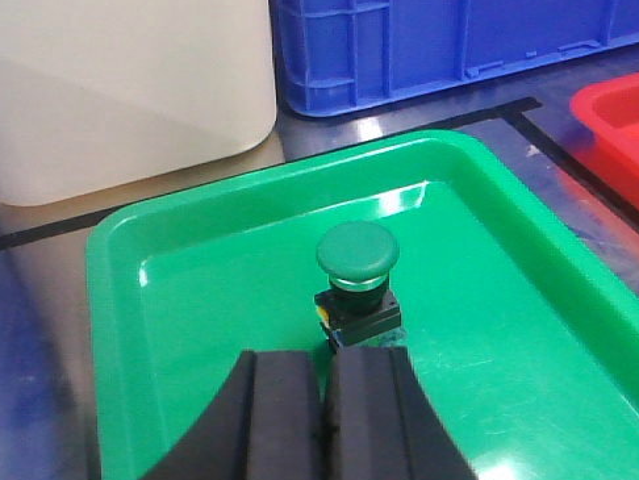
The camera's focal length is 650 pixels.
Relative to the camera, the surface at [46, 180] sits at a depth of 45.5 centimeters.
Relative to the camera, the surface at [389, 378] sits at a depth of 10.2 centimeters.
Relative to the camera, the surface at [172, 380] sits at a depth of 34.4 centimeters.
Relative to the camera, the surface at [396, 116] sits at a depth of 52.9 centimeters.
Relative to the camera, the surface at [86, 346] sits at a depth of 37.1 centimeters.
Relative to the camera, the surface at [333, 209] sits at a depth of 44.1 centimeters.
